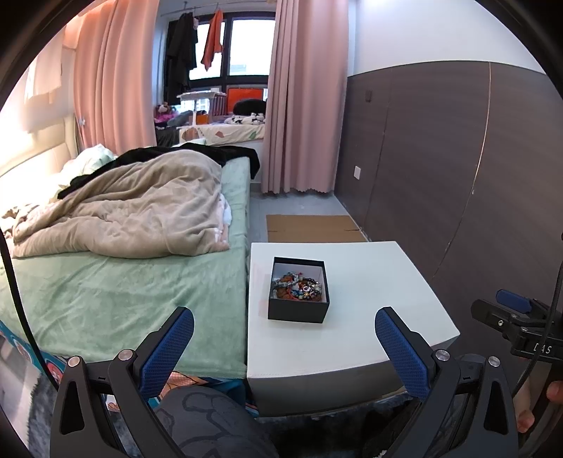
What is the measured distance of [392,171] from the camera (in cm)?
109.7

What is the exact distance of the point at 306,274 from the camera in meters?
0.460

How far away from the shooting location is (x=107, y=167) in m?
0.648

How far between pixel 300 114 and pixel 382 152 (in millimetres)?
788

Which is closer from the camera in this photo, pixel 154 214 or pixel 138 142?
pixel 154 214

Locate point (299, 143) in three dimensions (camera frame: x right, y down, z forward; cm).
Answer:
(13.6, -86.8, 170.3)

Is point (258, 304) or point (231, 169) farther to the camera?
point (231, 169)

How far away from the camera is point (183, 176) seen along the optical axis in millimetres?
715

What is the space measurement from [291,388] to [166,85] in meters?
3.245

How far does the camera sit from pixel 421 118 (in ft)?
2.521

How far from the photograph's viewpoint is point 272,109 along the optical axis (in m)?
1.468

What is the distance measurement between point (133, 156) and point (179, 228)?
566mm

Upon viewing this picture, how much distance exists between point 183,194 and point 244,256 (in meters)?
0.318

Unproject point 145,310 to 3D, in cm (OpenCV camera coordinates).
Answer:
(-28.1, 13.3, 36.4)

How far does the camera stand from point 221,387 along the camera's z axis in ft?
0.937

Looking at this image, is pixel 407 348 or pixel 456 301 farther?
pixel 456 301

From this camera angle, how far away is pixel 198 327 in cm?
35.6
